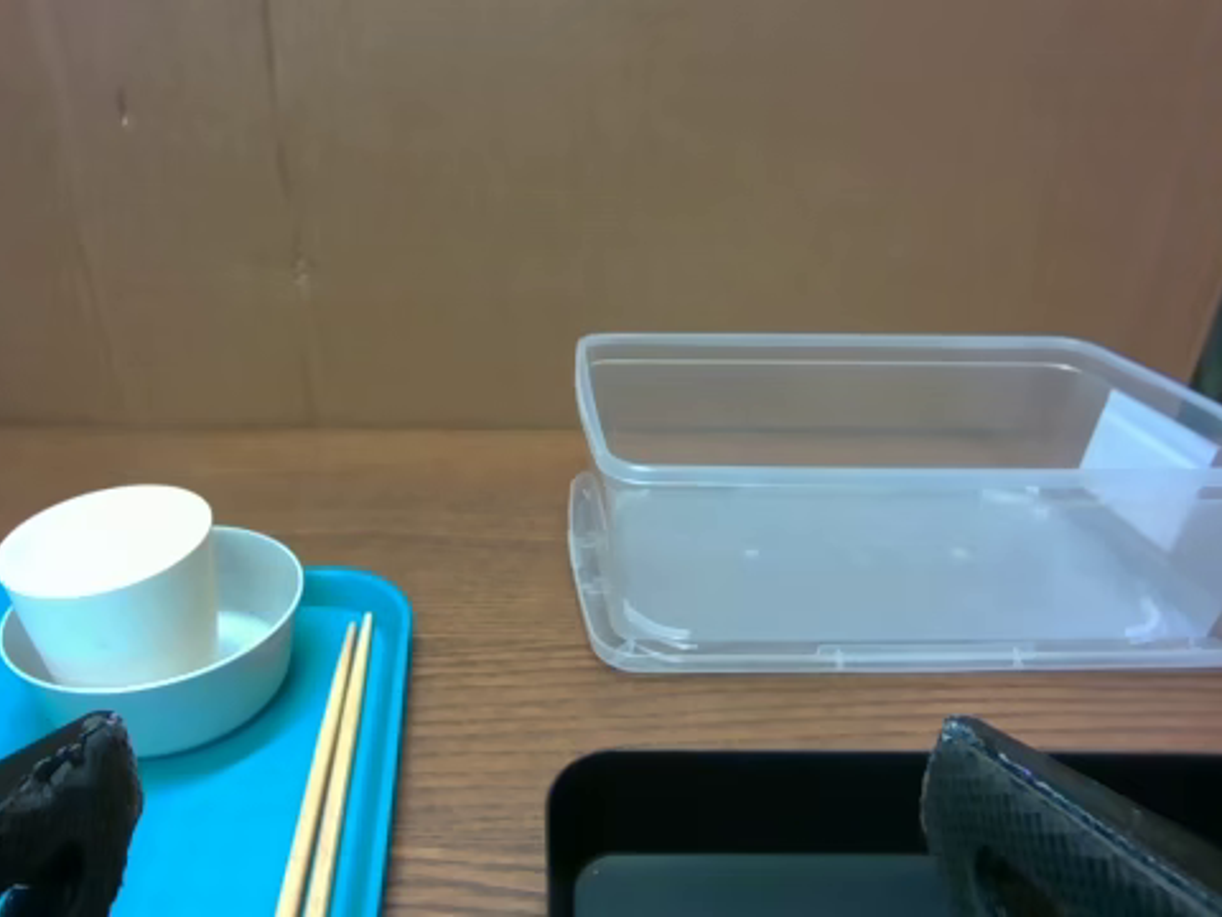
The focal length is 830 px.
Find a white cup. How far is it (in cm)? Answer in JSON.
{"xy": [103, 564], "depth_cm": 31.3}
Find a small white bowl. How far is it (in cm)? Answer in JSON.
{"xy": [182, 711], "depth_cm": 32.0}
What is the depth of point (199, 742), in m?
0.333
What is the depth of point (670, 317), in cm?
60.6
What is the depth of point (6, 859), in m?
0.072
